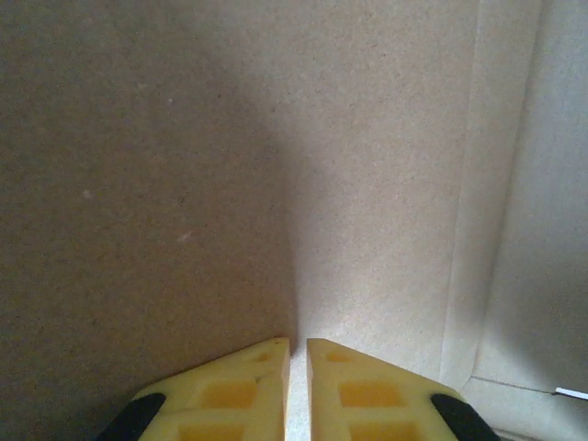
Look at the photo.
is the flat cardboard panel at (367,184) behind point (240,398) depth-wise yes
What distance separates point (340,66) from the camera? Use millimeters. Somewhere near 85mm.
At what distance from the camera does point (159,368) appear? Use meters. Point (159,368) sits about 0.073m away.
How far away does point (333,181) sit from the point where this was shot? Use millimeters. 95mm.
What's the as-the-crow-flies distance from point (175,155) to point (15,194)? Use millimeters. Estimated: 24mm.
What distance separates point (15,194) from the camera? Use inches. Around 1.9in.
